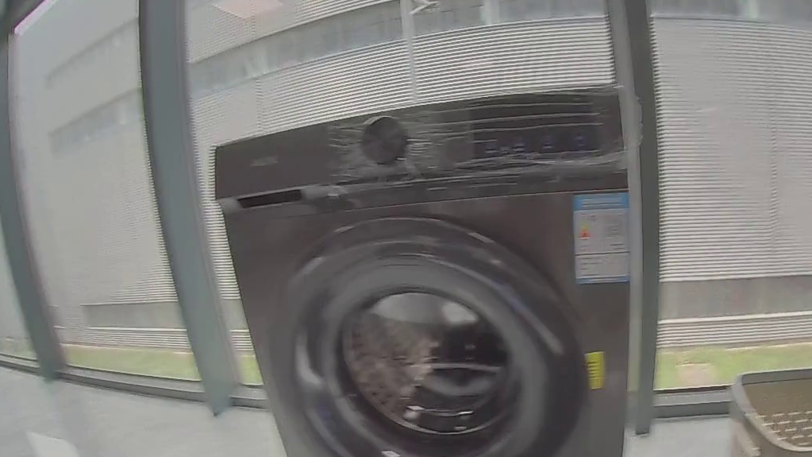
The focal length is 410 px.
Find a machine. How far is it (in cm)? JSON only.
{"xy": [431, 265], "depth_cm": 53.4}
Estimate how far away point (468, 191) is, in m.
0.496
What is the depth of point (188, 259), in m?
1.280
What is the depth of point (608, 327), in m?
0.515
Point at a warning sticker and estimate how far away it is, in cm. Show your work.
Location: (601, 218)
Opposite edges: (601, 193), (601, 281)
Apparent size = 281 - 193 = 88 px
True size ≈ 10.8 cm
Depth = focal length · true size / apparent size = 410 · 10.8 / 88 = 50.3 cm
